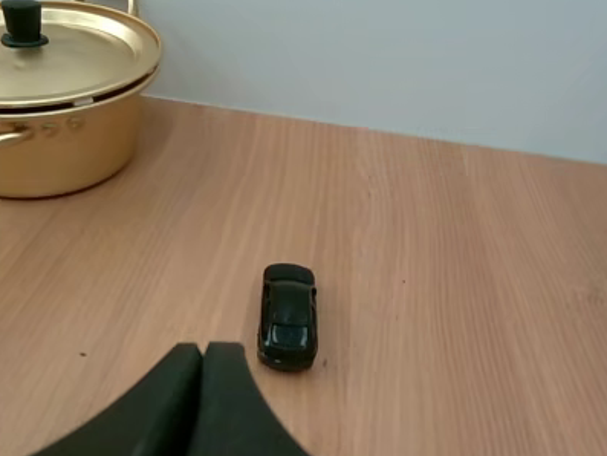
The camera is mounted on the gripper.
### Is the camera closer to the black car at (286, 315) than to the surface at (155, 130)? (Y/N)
Y.

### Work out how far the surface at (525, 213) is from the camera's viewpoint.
Maybe 41.0 centimetres.

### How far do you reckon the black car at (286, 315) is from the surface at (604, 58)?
They're about 32.1 centimetres apart.

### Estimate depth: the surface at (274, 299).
About 28.4 centimetres.

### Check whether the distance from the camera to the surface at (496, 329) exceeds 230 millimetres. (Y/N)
Y.

